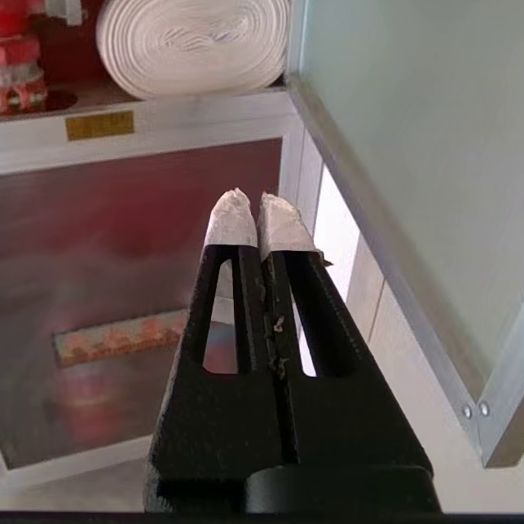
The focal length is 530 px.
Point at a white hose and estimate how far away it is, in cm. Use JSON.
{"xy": [191, 32], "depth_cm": 70.9}
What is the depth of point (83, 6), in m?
0.71
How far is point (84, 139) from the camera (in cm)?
72.3
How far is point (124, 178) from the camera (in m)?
0.77
